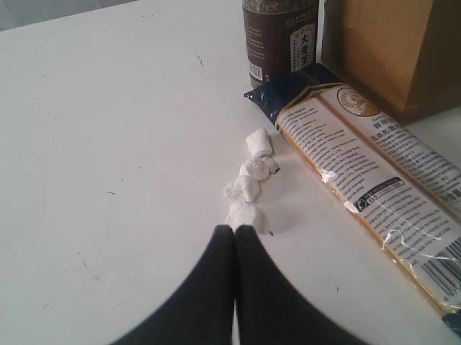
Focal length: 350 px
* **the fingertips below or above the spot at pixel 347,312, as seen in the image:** above
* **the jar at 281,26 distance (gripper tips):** 26 centimetres
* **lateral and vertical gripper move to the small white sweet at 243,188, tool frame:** right by 1 centimetre, down by 5 centimetres
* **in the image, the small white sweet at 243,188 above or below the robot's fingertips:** above
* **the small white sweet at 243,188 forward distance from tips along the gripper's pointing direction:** 16 centimetres
